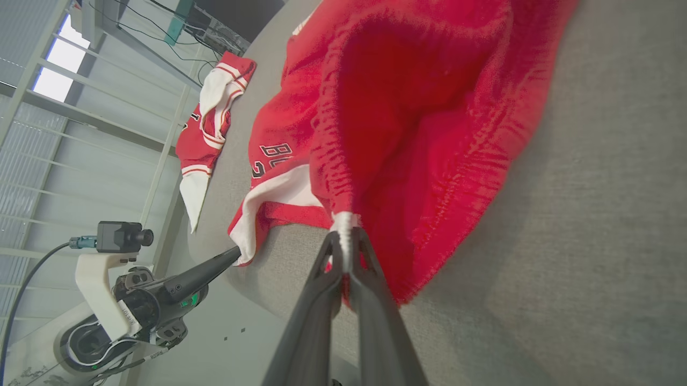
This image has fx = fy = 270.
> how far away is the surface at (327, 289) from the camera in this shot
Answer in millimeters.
About 73 mm
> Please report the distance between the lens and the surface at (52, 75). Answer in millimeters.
About 1607 mm
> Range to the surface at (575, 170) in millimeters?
About 100 mm
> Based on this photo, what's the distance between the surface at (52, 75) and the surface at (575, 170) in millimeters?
About 2575 mm
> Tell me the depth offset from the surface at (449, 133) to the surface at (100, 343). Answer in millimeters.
About 90 mm
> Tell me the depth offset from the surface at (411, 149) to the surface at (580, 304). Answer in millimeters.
About -56 mm
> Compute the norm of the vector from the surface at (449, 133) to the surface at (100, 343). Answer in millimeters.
About 322 mm
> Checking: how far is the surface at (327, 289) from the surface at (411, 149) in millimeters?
About 99 mm
